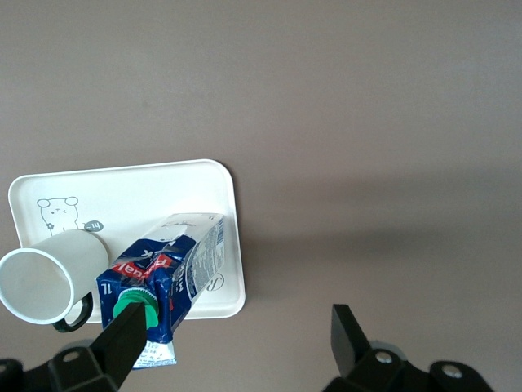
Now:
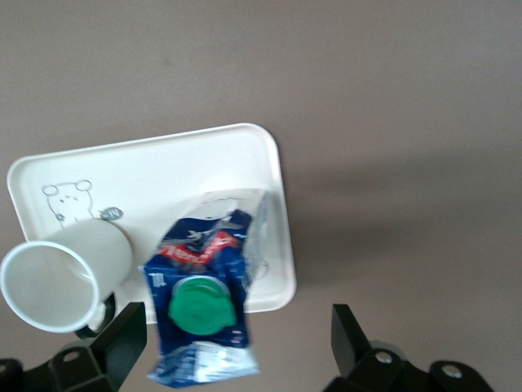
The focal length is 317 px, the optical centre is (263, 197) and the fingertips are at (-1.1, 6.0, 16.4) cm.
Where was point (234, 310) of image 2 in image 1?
[158, 315]
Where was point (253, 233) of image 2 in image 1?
[202, 253]
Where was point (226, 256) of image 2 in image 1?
[158, 274]
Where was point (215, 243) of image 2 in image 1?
[155, 263]
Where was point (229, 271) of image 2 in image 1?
[159, 286]
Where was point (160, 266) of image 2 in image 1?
[108, 279]
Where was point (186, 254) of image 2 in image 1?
[133, 270]
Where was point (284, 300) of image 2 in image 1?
[236, 309]
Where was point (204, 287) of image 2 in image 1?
[137, 296]
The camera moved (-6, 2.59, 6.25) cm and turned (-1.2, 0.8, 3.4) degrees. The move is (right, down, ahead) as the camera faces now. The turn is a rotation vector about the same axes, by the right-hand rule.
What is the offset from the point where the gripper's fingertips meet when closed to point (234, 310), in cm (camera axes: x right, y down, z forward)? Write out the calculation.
Same point in image 1: (158, 315)
Lens distortion: small
With the camera's turn undone = (158, 315) rotated by (1.2, -0.8, -3.4) degrees = (161, 314)
Parallax in x = 161 − 234 = -73 px
Pixels from centre = 161 − 263 = -102 px
Depth = (focal length × move right − pixels from centre × move ahead) / parallax = (317 × (-6) − (-102) × 6.25) / (-73) = (-1902 − (-637.5)) / (-73) = -1264.5 / (-73) = 17.3 cm
Right of the camera = (x − centre x) × depth / focal length = (234 − 263) × 17.3 / 317 = -1.6 cm
Down from the camera = (y − centre y) × depth / focal length = (310 − 197) × 17.3 / 317 = 6.2 cm
From the fingertips = (right, down, depth) − fingertips = (-1.6, 6.2, 17.3) − (-1.1, 6.0, 16.4) = (-0.5, 0.2, 0.9) cm
Is that point where the fingertips would close? maybe
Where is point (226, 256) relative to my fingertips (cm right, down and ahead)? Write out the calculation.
Same point in image 1: (158, 274)
Lens distortion: small
With the camera's turn undone = (158, 274) rotated by (1.2, -0.8, -3.4) degrees = (158, 274)
Parallax in x = 158 − 226 = -68 px
Pixels from centre = 158 − 263 = -105 px
Depth = (focal length × move right − pixels from centre × move ahead) / parallax = (317 × (-6) − (-105) × 6.25) / (-68) = (-1902 − (-656.25)) / (-68) = -1245.75 / (-68) = 18.3 cm
Right of the camera = (x − centre x) × depth / focal length = (226 − 263) × 18.3 / 317 = -2.1 cm
Down from the camera = (y − centre y) × depth / focal length = (256 − 197) × 18.3 / 317 = 3.4 cm
From the fingertips = (right, down, depth) − fingertips = (-2.1, 3.4, 18.3) − (-1.1, 6.0, 16.4) = (-1.0, -2.6, 1.9) cm
Is that point where the fingertips would close? no
